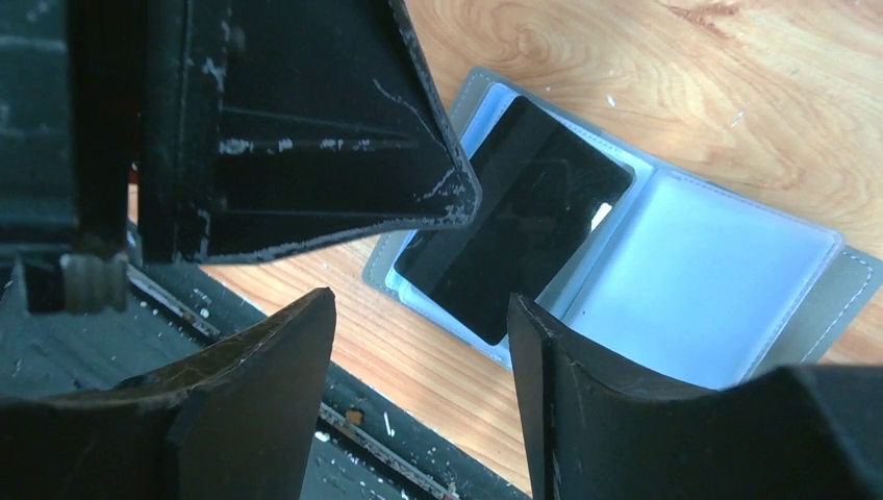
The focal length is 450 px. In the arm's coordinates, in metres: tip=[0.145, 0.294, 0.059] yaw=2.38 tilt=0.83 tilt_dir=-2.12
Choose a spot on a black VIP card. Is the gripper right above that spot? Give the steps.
Black VIP card: at (550, 179)
Where the gripper would land: (443, 286)
Error right in the image ≈ 0.042 m
Error up in the image ≈ 0.043 m
Image right, in the arm's axes = (cos(yaw), sin(yaw)) = (cos(2.38), sin(2.38)) = (-0.724, 0.690)
Image up, in the arm's axes = (-sin(yaw), cos(yaw)) = (-0.690, -0.724)
Move = error right × image right + error up × image up = 0.042 × (-0.724, 0.690) + 0.043 × (-0.690, -0.724) = (-0.060, -0.002) m
Goal = tip + move = (0.145, 0.294) + (-0.060, -0.002) = (0.085, 0.292) m
Distance to move = √((-0.060)² + (-0.002)²) = 0.060 m
Lined up (within 0.02 m)? 0.060 ≥ 0.02, so no
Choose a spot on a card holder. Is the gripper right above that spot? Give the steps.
Card holder: at (688, 301)
Where the gripper would land: (443, 286)
Error right in the image ≈ 0.090 m
Error up in the image ≈ -0.002 m
Image right, in the arm's axes = (cos(yaw), sin(yaw)) = (cos(2.38), sin(2.38)) = (-0.724, 0.690)
Image up, in the arm's axes = (-sin(yaw), cos(yaw)) = (-0.690, -0.724)
Move = error right × image right + error up × image up = 0.090 × (-0.724, 0.690) + (-0.002) × (-0.690, -0.724) = (-0.064, 0.064) m
Goal = tip + move = (0.145, 0.294) + (-0.064, 0.064) = (0.081, 0.358) m
Distance to move = √((-0.064)² + 0.064²) = 0.091 m
Lined up (within 0.02 m)? 0.091 ≥ 0.02, so no
